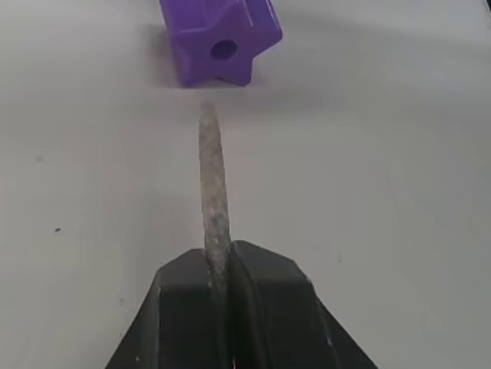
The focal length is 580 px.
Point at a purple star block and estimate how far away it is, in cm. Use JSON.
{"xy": [215, 13], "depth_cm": 15.3}
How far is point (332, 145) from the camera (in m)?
0.161
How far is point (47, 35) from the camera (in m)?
0.174
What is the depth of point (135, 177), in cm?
14.5
